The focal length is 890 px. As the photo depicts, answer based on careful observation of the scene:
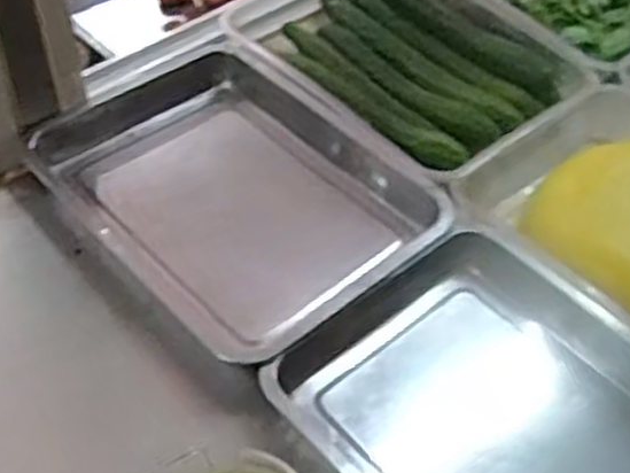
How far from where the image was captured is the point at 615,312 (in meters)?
0.726

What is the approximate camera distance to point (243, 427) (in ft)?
2.371

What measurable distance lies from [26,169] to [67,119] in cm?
6.4

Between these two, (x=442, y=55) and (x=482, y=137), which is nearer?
(x=482, y=137)

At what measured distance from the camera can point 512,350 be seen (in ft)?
2.560

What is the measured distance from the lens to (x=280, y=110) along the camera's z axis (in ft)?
3.097

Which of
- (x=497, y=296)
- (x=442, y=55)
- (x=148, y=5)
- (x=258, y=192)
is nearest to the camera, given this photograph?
(x=497, y=296)

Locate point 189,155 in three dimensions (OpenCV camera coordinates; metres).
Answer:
(-0.127, -0.082, 0.912)

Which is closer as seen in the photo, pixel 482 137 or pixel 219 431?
pixel 219 431

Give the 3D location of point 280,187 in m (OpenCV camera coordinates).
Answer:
(-0.034, -0.048, 0.889)

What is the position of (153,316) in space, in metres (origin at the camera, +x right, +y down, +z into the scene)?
(-0.141, 0.069, 0.778)

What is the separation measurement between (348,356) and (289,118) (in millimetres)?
291

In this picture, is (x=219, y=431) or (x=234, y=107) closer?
(x=219, y=431)

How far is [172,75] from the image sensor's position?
3.113 feet

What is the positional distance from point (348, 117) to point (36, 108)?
0.298 m

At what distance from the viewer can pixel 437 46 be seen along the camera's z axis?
100.4 cm

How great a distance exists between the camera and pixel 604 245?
81.2 centimetres

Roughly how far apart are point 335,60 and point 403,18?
0.398ft

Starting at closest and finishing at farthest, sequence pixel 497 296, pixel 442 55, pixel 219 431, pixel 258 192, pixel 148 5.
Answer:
pixel 219 431 < pixel 497 296 < pixel 258 192 < pixel 442 55 < pixel 148 5

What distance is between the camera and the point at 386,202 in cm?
85.4

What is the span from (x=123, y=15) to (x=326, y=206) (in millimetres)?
575

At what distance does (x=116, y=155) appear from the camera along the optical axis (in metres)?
0.944

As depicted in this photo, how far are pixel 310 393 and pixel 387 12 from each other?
1.670 ft
